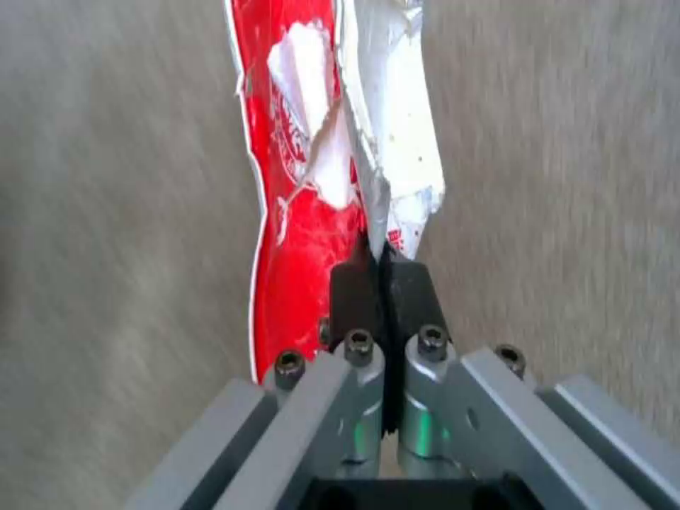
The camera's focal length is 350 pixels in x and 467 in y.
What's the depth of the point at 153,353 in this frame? 25.4 cm
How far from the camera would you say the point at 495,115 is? 28.8 cm
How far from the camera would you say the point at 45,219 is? 28.9 cm
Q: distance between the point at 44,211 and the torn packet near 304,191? 27.4 cm
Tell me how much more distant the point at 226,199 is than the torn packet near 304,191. 13.5 cm
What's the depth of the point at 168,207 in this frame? 28.4 cm
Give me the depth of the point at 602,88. 28.9 cm
